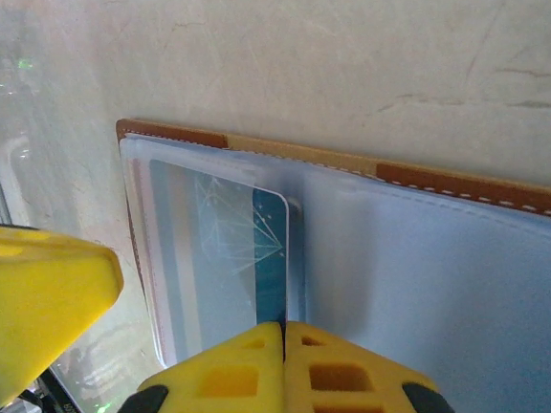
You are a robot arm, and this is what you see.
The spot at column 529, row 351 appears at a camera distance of 0.066 m.
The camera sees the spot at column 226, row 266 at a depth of 0.116 m.
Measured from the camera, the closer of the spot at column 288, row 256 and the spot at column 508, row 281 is the spot at column 508, row 281.
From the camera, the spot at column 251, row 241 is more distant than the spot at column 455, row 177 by 0.036 m.
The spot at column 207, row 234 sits 0.119 m from the camera.
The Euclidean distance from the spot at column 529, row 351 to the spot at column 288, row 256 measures 0.051 m.
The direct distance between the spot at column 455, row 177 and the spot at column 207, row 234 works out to 0.076 m.
